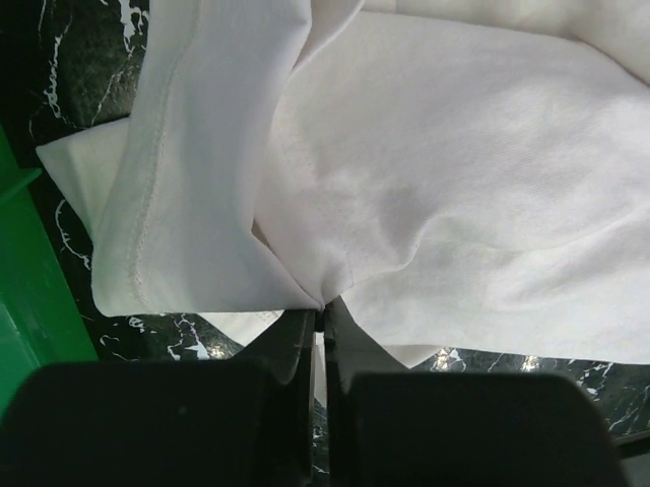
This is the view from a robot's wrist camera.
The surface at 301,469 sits 7.4 cm from the camera.
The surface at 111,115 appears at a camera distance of 14.6 cm.
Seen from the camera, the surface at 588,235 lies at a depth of 16.1 cm.
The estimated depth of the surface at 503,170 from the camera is 14.1 cm.
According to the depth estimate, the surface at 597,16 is 14.2 cm from the camera.
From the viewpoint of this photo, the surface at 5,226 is 11.8 cm away.
